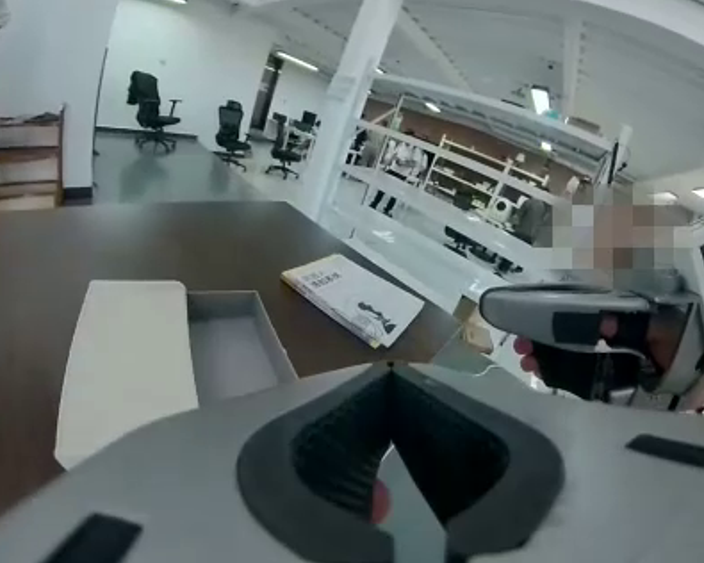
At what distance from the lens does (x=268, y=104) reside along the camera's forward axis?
4713 mm

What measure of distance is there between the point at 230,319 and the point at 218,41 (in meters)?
5.256

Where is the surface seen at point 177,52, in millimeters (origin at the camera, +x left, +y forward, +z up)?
(2901, 2938, 3408)

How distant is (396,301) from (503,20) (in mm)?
3084

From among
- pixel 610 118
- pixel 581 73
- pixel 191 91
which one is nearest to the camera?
pixel 581 73

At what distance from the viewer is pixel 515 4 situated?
1013 millimetres

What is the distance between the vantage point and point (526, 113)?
1.225 meters

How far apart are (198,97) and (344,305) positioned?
513.5cm

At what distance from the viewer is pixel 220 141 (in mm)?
4029

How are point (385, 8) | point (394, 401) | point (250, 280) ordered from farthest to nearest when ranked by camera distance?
1. point (385, 8)
2. point (250, 280)
3. point (394, 401)

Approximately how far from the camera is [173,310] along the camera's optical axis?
346 mm

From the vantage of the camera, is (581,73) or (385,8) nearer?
(385,8)

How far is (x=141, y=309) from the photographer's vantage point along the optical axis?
32.3 centimetres

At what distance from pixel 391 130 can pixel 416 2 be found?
1861mm

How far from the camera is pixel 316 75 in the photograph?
474.5cm

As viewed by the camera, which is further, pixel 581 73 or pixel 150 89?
pixel 150 89

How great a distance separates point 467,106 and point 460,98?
0.177 m

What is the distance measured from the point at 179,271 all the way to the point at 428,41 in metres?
4.085

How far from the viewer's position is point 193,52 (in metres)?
3.093

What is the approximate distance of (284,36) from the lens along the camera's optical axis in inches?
148.36

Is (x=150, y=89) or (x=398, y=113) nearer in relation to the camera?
(x=398, y=113)

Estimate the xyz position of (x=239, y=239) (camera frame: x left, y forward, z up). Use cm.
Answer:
(30.3, 69.8, 10.6)

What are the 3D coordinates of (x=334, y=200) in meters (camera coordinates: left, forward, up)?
(0.195, 2.695, 0.835)
